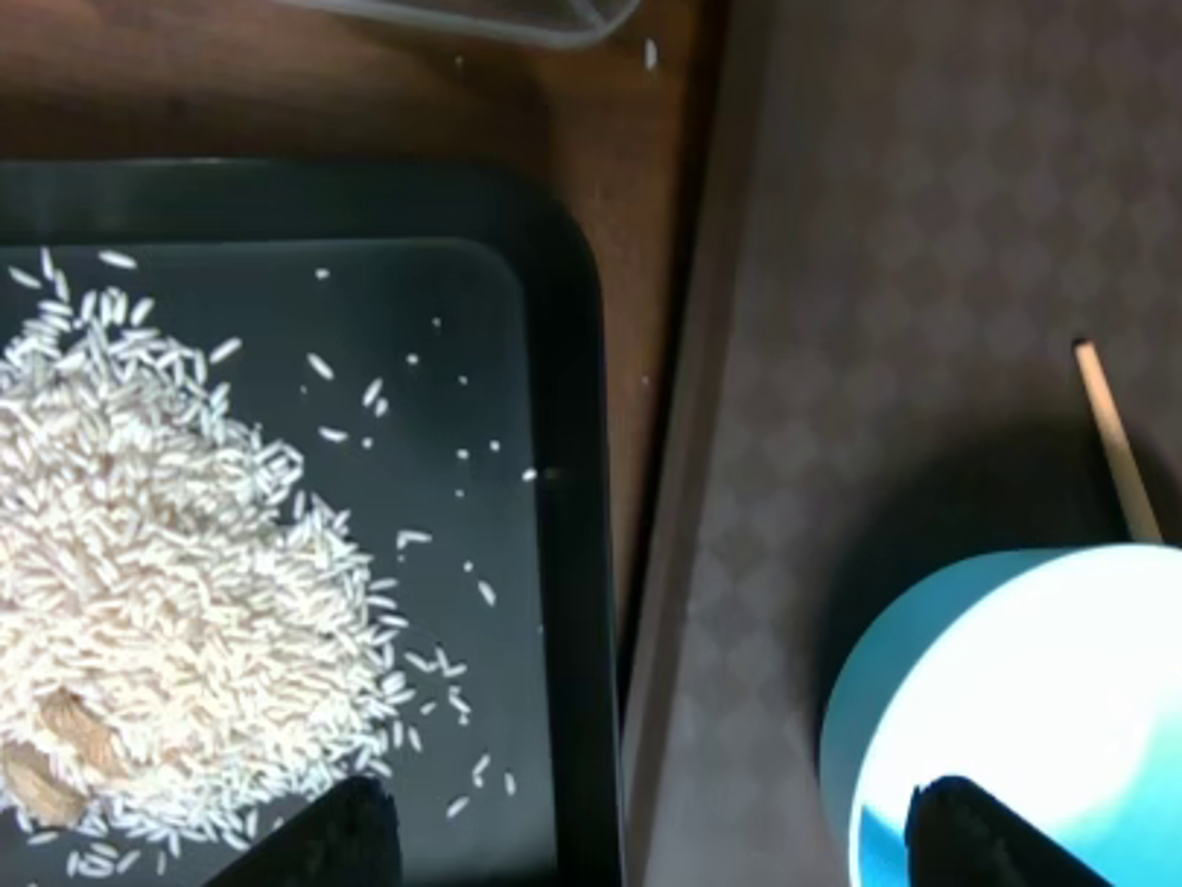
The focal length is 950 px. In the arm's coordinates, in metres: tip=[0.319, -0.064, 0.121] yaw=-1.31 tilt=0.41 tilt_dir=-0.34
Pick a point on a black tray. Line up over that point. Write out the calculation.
Black tray: at (485, 345)
Spot straight below the gripper: (511, 573)
Offset right in the image ≈ -0.005 m
Offset up in the image ≈ 0.051 m
Image right, in the arm's axes = (cos(yaw), sin(yaw)) = (cos(-1.31), sin(-1.31)) = (0.258, -0.966)
Image up, in the arm's axes = (-sin(yaw), cos(yaw)) = (0.966, 0.258)
Move = offset right * image right + offset up * image up = -0.005 * (0.258, -0.966) + 0.051 * (0.966, 0.258) = (0.048, 0.018) m
Target = tip + move = (0.319, -0.064) + (0.048, 0.018) = (0.367, -0.046) m
Length of the move = sqrt(0.048^2 + 0.018^2) = 0.051 m
Lined up to begin with (within 0.02 m)? 0.051 >= 0.02, so no
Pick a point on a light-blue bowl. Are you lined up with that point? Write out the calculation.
Light-blue bowl: at (1081, 739)
Spot straight below the gripper: (511, 573)
Offset right in the image ≈ 0.153 m
Offset up in the image ≈ -0.050 m
Image right, in the arm's axes = (cos(yaw), sin(yaw)) = (cos(-1.31), sin(-1.31)) = (0.258, -0.966)
Image up, in the arm's axes = (-sin(yaw), cos(yaw)) = (0.966, 0.258)
Move = offset right * image right + offset up * image up = 0.153 * (0.258, -0.966) + (-0.050) * (0.966, 0.258) = (-0.009, -0.161) m
Target = tip + move = (0.319, -0.064) + (-0.009, -0.161) = (0.310, -0.225) m
Length of the move = sqrt((-0.009)^2 + (-0.161)^2) = 0.161 m
Lined up (within 0.02 m)? 0.161 >= 0.02, so no
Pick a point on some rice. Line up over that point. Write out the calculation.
Rice: at (118, 596)
Spot straight below the gripper: (511, 573)
Offset right in the image ≈ -0.078 m
Offset up in the image ≈ 0.001 m
Image right, in the arm's axes = (cos(yaw), sin(yaw)) = (cos(-1.31), sin(-1.31)) = (0.258, -0.966)
Image up, in the arm's axes = (-sin(yaw), cos(yaw)) = (0.966, 0.258)
Move = offset right * image right + offset up * image up = -0.078 * (0.258, -0.966) + 0.001 * (0.966, 0.258) = (-0.019, 0.076) m
Target = tip + move = (0.319, -0.064) + (-0.019, 0.076) = (0.300, 0.012) m
Length of the move = sqrt((-0.019)^2 + 0.076^2) = 0.078 m
Lined up to begin with (within 0.02 m)? 0.078 >= 0.02, so no
